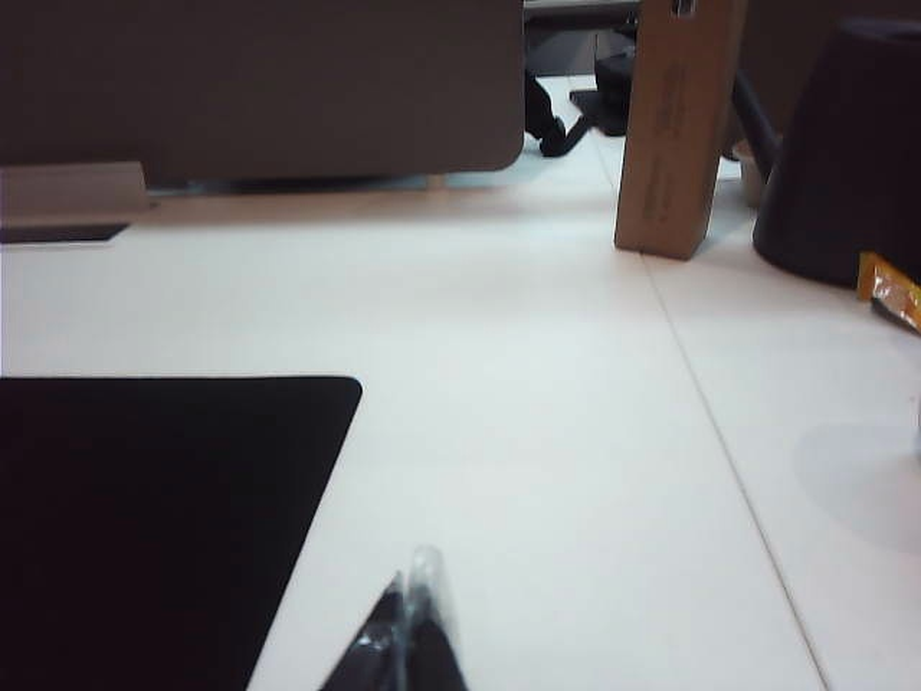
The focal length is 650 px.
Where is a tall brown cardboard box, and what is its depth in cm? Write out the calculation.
Location: (688, 39)
Edge pixels: (629, 120), (723, 130)
Size in the image = √((723 - 629)² + (130 - 120)²) = 95 px
Actual size ≈ 7.2 cm
Depth = focal length · actual size / size in the image = 650 · 7.2 / 95 = 49.3 cm
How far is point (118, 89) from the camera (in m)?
0.702
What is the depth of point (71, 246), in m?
0.650
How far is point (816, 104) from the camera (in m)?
0.479
